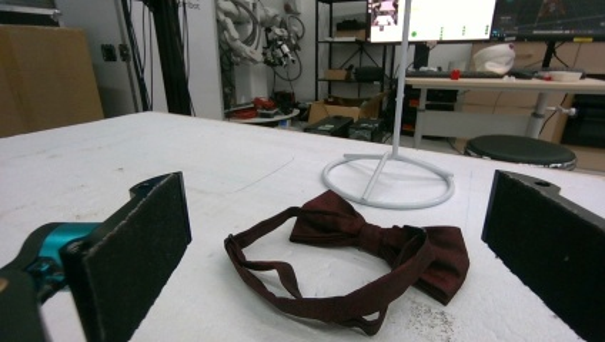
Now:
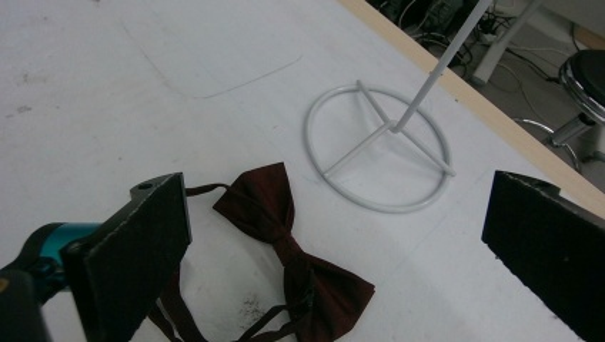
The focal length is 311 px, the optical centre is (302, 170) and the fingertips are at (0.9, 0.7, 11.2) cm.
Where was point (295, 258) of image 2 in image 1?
[385, 232]
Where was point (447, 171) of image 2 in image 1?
[446, 175]
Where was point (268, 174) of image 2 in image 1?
[324, 199]
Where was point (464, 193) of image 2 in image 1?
[469, 184]
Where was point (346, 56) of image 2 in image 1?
[324, 151]
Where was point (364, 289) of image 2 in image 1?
[455, 232]
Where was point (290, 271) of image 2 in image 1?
[387, 245]
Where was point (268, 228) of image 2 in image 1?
[348, 225]
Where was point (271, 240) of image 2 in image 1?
[355, 233]
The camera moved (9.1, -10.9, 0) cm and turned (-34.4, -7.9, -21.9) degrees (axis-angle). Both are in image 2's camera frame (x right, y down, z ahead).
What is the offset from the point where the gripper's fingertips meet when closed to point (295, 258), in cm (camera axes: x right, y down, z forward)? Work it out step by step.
Same point in image 1: (385, 232)
Lens distortion: small
Without the rotation = (385, 232) rotated by (34.4, 7.9, 21.9) degrees = (443, 80)
Shift in y = 80 - 258 = -178 px
Pixels from centre = 80 - 170 = -90 px
Depth = (focal length · move down - pixels from centre · move ahead) / shift = (311 · (-10.9) - (-90) · 0) / (-178) = (-3389.9 - 0) / (-178) = -3389.9 / (-178) = 19.0 cm
Right of the camera = (x - centre x) · depth / focal length = (295 - 302) · 19.0 / 311 = -0.4 cm
Down from the camera = (y - centre y) · depth / focal length = (258 - 170) · 19.0 / 311 = 5.4 cm
Offset = (right, down, depth) - fingertips = (-0.4, 5.4, 19.0) - (0.9, 0.7, 11.2) = (-1.3, 4.7, 7.8) cm
Between the fingers? no
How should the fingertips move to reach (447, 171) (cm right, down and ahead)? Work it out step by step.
Same point in image 1: (446, 175)
Lens distortion: small
Without the rotation = (446, 175) rotated by (34.4, 7.9, 21.9) degrees = (551, 44)
Shift in y = 44 - 171 = -127 px
Pixels from centre = 44 - 170 = -126 px
Depth = (focal length · move down - pixels from centre · move ahead) / shift = (311 · (-10.9) - (-126) · 0) / (-127) = (-3389.9 - 0) / (-127) = -3389.9 / (-127) = 26.7 cm
Right of the camera = (x - centre x) · depth / focal length = (447 - 302) · 26.7 / 311 = 12.4 cm
Down from the camera = (y - centre y) · depth / focal length = (171 - 170) · 26.7 / 311 = 0.1 cm
Offset = (right, down, depth) - fingertips = (12.4, 0.1, 26.7) - (0.9, 0.7, 11.2) = (11.5, -0.6, 15.5) cm
Between the fingers? no
